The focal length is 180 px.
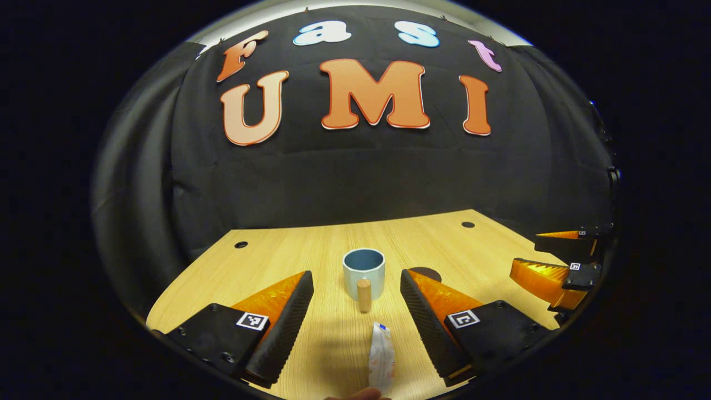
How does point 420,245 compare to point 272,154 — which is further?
point 272,154

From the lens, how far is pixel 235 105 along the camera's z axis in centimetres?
52.4

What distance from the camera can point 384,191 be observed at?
68.6 centimetres

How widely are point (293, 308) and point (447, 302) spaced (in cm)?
10.0

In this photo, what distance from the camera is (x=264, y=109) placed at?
54.9 centimetres

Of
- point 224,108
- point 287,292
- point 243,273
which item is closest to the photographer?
point 287,292

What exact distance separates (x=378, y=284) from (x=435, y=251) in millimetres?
211

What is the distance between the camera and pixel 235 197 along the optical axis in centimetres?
63.1

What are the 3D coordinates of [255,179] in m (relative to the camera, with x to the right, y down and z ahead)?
(-0.396, -0.117, 0.623)

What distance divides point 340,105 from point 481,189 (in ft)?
2.23

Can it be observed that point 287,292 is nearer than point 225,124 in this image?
Yes

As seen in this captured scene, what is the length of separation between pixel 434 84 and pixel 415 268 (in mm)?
797

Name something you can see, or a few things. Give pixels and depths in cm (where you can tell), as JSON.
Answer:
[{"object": "cup", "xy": [364, 273]}, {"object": "toothpaste", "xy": [381, 358]}, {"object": "dark round coaster", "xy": [426, 273]}, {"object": "bench", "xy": [266, 261], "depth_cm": 40.8}]

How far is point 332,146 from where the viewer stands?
62.5 cm

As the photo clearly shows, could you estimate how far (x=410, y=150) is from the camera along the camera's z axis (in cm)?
65.1

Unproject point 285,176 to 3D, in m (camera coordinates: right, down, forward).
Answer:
(-0.265, -0.124, 0.634)

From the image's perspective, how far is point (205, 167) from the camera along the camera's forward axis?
0.57 metres

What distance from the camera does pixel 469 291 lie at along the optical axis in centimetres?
24.6
